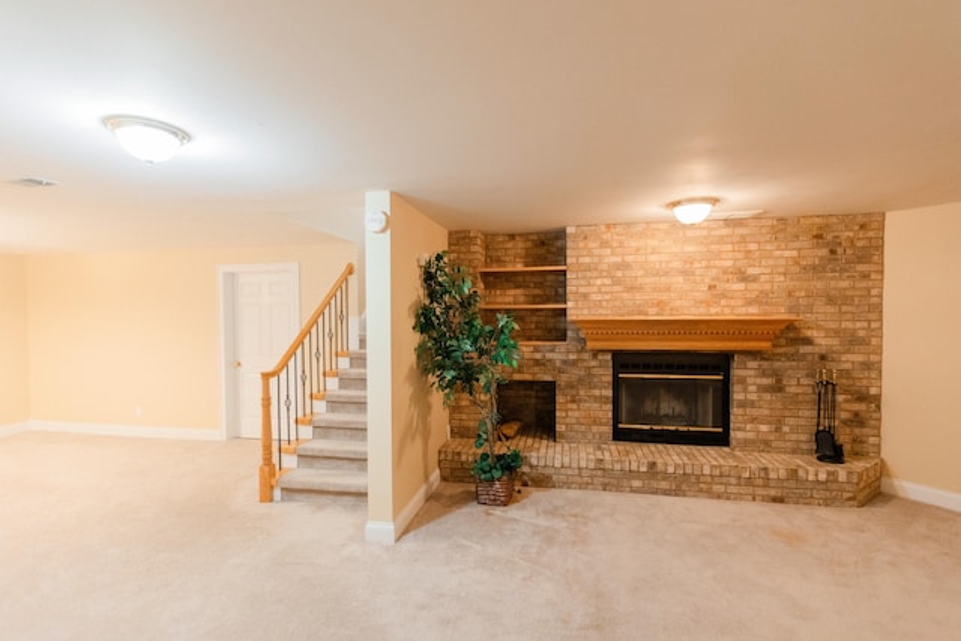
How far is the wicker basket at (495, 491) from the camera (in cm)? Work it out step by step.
Edge pixels: (475, 490), (515, 490)
Actual size ≈ 30.6 cm
Size in the image = 515 - 475 = 40 px
Focal length ≈ 450 px
Distance from the camera = focal length * actual size / size in the image = 450 * 30.6 / 40 = 344.2 cm
